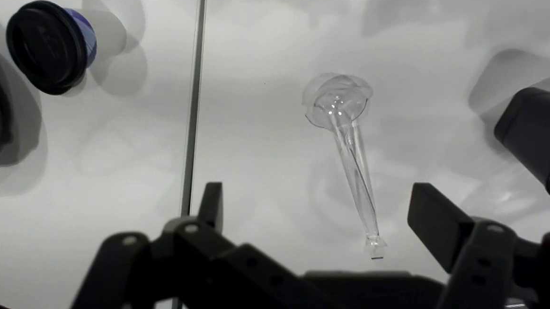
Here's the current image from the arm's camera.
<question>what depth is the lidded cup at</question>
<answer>Estimated at 31.8 centimeters.</answer>
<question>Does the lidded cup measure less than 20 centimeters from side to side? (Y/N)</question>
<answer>Y</answer>
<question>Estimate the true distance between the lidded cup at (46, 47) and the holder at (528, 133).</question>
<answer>Looks like 42.8 centimeters.</answer>
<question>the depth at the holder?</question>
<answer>I'd say 29.2 centimeters.</answer>
